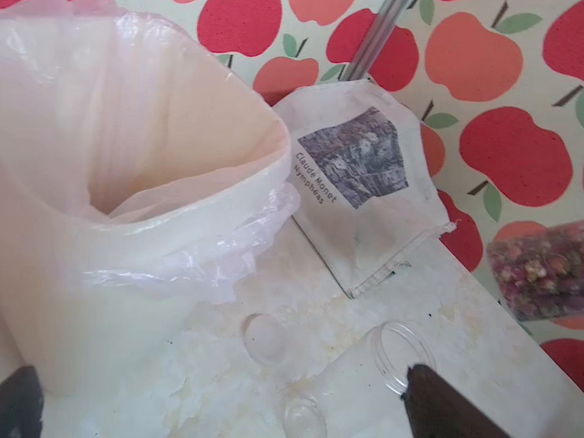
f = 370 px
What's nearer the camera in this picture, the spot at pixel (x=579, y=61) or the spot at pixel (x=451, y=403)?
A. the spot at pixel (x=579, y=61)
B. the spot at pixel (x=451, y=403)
B
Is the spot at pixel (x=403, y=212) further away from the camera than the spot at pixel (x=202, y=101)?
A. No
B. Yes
B
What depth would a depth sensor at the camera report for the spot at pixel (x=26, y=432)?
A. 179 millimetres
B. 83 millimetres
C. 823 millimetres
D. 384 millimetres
B
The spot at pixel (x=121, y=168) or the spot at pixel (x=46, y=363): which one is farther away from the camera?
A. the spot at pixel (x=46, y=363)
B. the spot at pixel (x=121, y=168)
B
